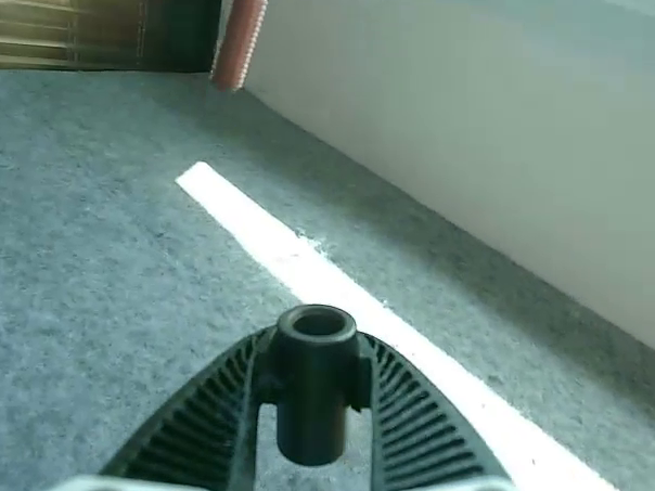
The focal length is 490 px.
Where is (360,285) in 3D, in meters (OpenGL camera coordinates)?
(0.027, -0.033, -0.400)

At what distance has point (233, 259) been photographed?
0.386 m

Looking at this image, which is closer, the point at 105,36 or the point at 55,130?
the point at 55,130

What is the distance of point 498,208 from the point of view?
1.640ft

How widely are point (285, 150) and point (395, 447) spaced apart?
52.5cm

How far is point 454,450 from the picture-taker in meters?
0.083

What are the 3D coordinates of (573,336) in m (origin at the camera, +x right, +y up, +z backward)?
(0.211, -0.078, -0.415)

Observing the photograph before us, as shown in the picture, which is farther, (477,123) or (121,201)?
(477,123)

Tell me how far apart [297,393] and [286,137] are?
534mm

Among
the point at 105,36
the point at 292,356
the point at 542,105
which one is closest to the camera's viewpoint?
the point at 292,356

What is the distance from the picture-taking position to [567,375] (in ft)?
1.219

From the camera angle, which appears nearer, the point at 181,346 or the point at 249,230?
the point at 181,346

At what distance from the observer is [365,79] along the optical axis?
1.875 feet

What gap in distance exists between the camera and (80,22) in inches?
25.58

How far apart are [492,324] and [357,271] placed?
120mm

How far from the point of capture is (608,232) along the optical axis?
43.4 cm

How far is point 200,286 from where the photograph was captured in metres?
0.351

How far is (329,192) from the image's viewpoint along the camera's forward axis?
0.524 metres

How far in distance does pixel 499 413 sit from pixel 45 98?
54.1 centimetres

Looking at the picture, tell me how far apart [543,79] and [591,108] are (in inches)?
1.96

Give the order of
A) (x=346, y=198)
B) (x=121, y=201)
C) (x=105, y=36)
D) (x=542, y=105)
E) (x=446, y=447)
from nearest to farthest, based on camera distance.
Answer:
(x=446, y=447)
(x=121, y=201)
(x=542, y=105)
(x=346, y=198)
(x=105, y=36)

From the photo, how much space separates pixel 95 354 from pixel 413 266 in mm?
269

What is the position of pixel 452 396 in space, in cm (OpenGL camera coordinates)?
(8.4, -10.1, -32.4)
